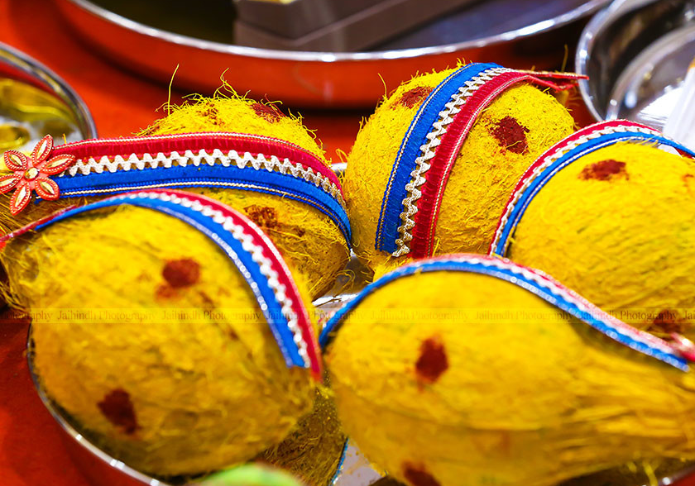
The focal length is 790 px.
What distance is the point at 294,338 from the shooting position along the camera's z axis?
432 mm

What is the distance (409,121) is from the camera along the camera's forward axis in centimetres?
57

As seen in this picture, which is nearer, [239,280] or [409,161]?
[239,280]

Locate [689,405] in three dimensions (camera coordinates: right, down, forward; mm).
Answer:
(172, 82, 394)

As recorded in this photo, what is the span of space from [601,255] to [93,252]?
29 centimetres

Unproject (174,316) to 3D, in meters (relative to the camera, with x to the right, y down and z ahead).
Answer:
(-0.09, 0.04, 0.43)

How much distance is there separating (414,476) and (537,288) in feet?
0.40

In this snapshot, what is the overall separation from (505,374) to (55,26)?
933 millimetres

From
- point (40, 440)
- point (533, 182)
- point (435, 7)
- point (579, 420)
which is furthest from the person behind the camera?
point (435, 7)

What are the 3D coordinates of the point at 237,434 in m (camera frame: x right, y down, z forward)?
(-0.06, 0.11, 0.45)

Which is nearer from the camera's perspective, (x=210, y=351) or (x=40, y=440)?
(x=210, y=351)

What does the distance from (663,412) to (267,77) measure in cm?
61

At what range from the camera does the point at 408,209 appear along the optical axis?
1.82ft

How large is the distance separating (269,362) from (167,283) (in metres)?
0.07

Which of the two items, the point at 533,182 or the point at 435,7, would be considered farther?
the point at 435,7

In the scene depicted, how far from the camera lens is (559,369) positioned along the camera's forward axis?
1.30 ft

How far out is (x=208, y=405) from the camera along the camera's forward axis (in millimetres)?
429

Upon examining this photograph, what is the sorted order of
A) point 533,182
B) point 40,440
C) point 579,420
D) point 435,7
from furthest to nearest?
point 435,7 > point 40,440 > point 533,182 > point 579,420

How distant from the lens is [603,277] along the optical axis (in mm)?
453

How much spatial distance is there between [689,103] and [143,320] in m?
0.68

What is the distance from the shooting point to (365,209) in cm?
59

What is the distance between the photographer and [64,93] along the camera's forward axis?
88cm

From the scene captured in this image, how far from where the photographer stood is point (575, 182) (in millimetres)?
490
